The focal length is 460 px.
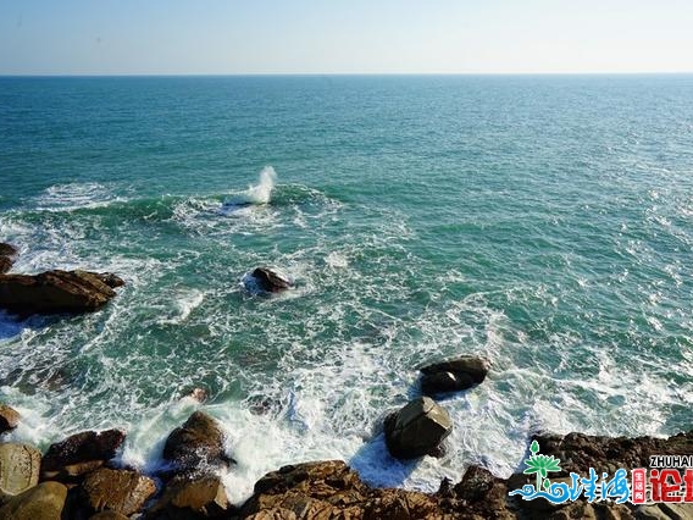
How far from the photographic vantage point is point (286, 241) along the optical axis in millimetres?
39535

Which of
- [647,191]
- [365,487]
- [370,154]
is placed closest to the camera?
[365,487]

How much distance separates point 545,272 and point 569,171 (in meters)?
30.3

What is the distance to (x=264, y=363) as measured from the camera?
25.3m

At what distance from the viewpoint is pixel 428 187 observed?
174 ft

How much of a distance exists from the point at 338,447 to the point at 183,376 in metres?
9.39

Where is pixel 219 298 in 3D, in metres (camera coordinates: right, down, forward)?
(-8.56, 2.58, 31.09)

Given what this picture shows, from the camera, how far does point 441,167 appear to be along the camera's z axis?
60724 mm

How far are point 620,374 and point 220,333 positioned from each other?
22183 mm

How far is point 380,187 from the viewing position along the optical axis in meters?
52.9

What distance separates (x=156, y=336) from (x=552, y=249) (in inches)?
1192

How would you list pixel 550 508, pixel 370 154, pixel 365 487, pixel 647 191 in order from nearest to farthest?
pixel 550 508 < pixel 365 487 < pixel 647 191 < pixel 370 154

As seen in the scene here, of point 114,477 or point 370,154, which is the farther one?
point 370,154

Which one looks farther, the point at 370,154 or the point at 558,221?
the point at 370,154

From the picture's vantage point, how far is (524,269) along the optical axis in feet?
115

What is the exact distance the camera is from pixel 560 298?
31.0 metres

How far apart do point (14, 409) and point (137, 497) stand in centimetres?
906

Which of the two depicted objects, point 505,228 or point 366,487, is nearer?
point 366,487

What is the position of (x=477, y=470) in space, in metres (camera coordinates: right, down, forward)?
(5.21, 8.36, 18.45)

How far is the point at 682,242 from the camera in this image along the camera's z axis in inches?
1509

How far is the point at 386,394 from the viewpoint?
23.0 meters

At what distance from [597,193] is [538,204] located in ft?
27.5

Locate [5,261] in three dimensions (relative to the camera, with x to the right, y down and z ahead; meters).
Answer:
(-25.07, 0.13, 33.96)
